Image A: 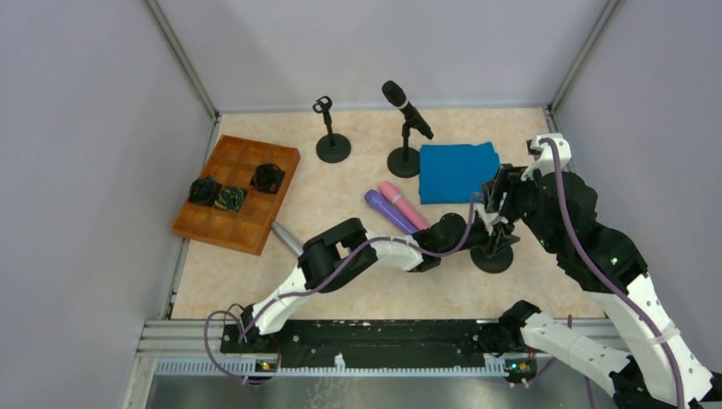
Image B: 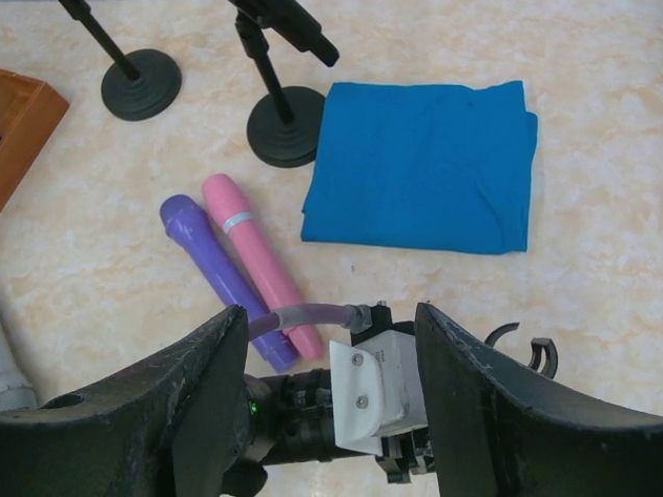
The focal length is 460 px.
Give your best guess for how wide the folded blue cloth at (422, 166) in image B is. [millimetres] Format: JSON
{"result_mm": 235}
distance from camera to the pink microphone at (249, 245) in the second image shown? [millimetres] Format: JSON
{"result_mm": 486}
